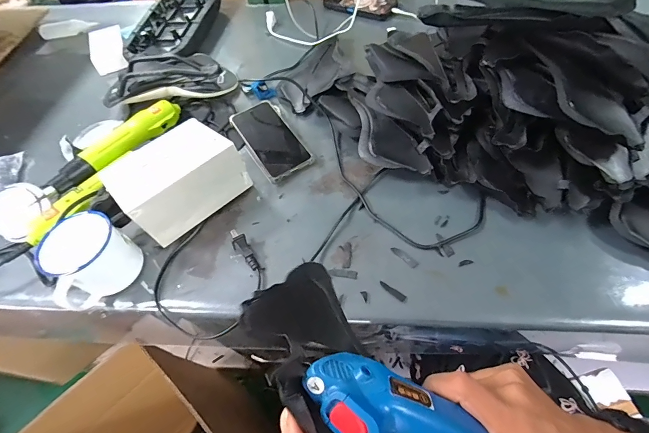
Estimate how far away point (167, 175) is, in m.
0.457
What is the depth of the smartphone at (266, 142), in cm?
58.7
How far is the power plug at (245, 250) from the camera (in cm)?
47.9
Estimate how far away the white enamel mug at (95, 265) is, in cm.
44.8
